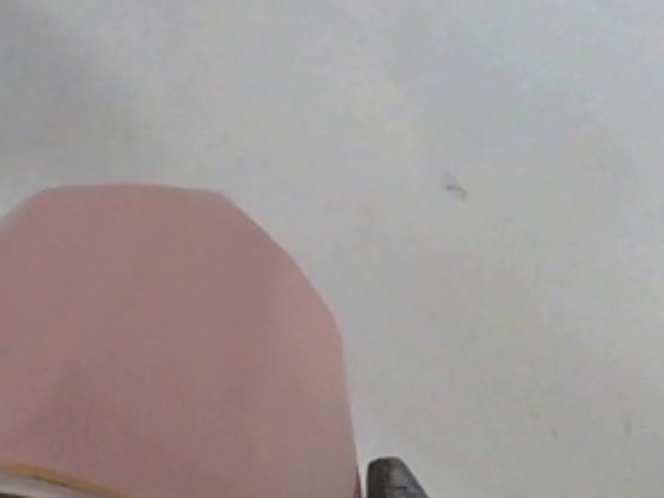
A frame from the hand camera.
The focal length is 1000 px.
Operator: In this photo, does pixel column 1, row 299 lie less than 30 centimetres from the point the shot was taken from? Return a boolean.
Robot: true
Operator: Any idea how far pixel column 89, row 114 is from the pink mug at column 109, row 341? Answer in cm. Tell me briefly.
Robot: Around 18.3 centimetres, point to point.
Operator: What's farther from the viewpoint: pixel column 26, row 473 or the pink mug at column 109, row 341? Tell me briefly.
Robot: the pink mug at column 109, row 341
